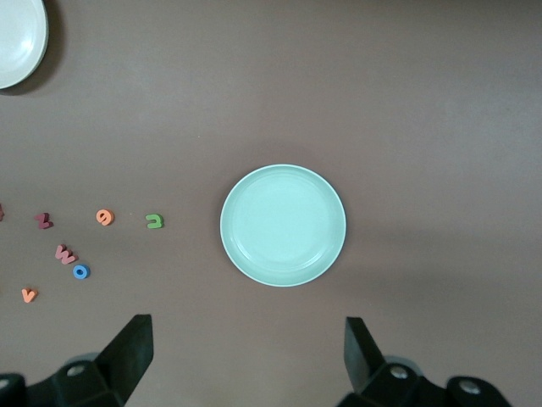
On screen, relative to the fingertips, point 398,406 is lower.
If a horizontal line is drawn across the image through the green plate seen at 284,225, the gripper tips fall below it.
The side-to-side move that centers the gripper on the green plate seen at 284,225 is 3.2 centimetres right.
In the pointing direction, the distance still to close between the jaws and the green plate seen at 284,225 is 37.1 centimetres.
